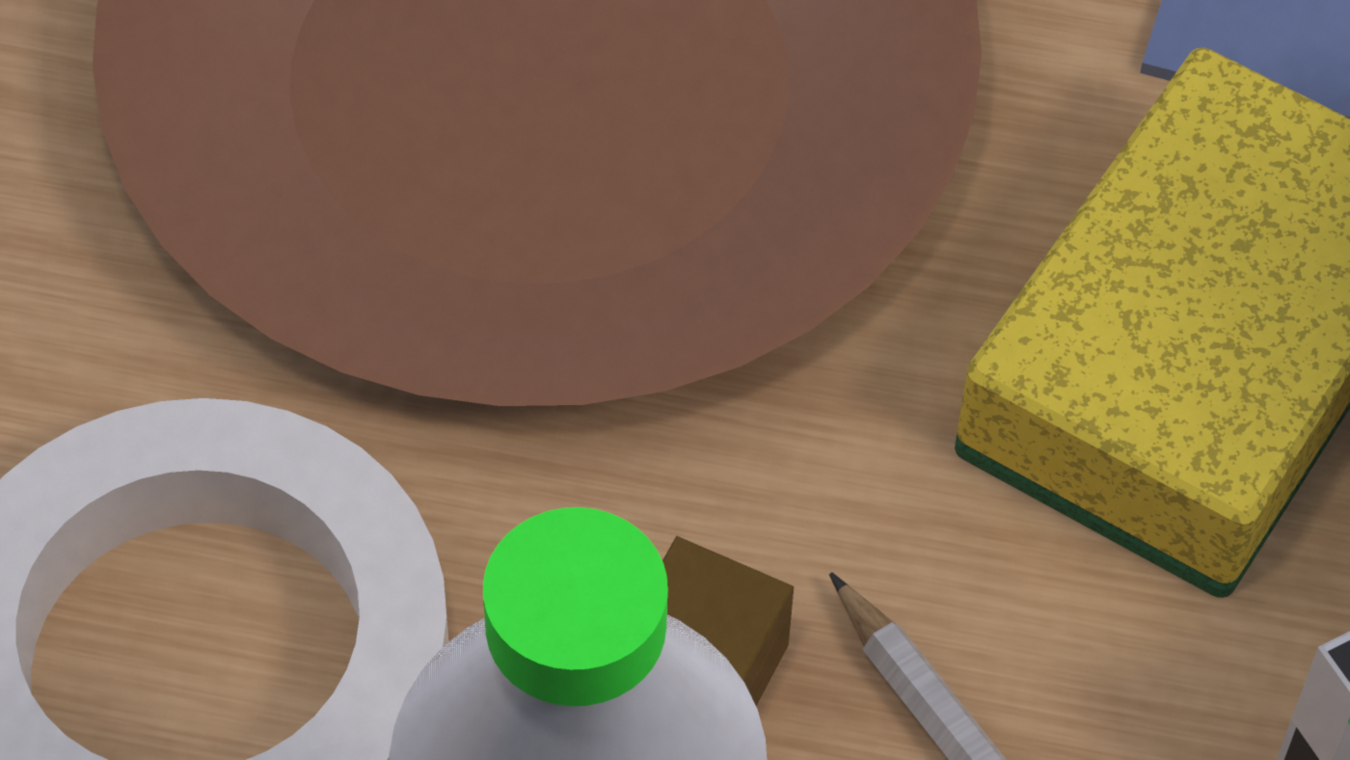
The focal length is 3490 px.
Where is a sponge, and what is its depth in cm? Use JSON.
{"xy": [1182, 331], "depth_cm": 80.2}
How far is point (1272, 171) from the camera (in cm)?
82.6
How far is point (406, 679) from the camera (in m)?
0.766
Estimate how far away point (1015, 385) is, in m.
0.793
